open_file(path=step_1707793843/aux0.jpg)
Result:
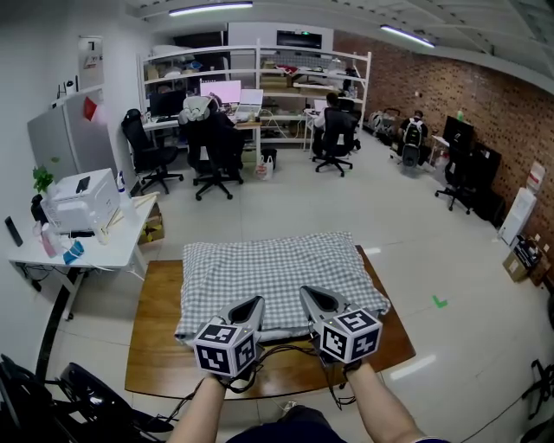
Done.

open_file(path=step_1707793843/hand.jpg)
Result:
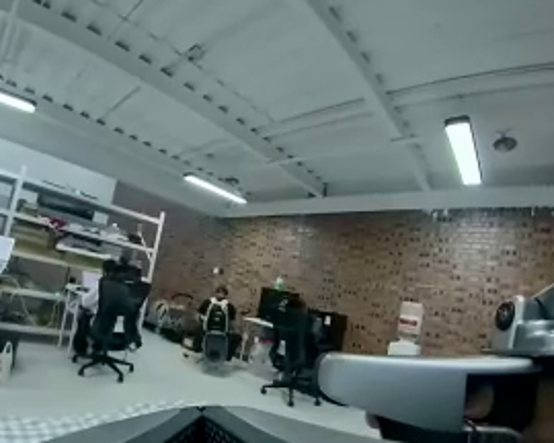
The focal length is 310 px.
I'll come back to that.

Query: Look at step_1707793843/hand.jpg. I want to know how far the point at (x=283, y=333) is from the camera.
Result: Roughly 3.30m.
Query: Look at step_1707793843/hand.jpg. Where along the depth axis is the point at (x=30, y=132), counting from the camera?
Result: Roughly 3.03m.
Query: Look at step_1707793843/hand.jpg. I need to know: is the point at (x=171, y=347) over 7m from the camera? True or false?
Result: False.
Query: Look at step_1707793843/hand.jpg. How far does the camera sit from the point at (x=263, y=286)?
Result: Roughly 4.92m.
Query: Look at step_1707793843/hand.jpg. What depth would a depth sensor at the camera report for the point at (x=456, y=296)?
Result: Roughly 3.39m.
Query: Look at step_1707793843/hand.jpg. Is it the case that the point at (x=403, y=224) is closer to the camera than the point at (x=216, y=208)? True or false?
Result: True.
